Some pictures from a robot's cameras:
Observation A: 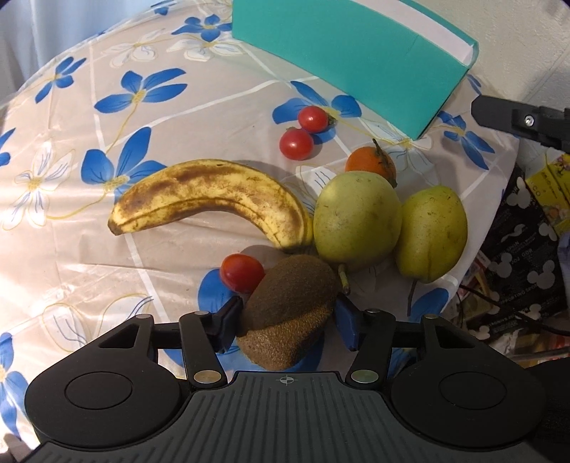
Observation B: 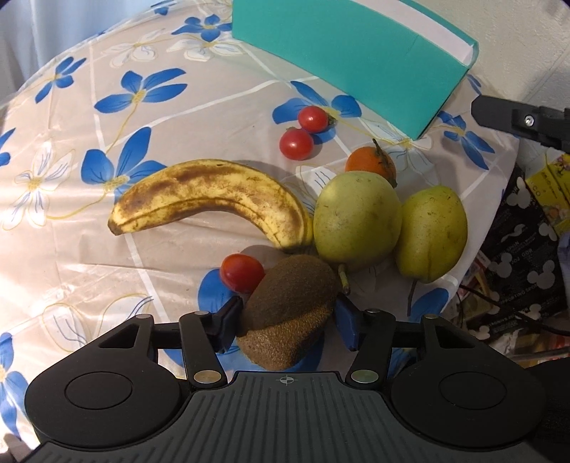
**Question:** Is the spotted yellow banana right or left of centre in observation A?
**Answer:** Left.

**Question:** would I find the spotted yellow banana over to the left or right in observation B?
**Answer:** Left.

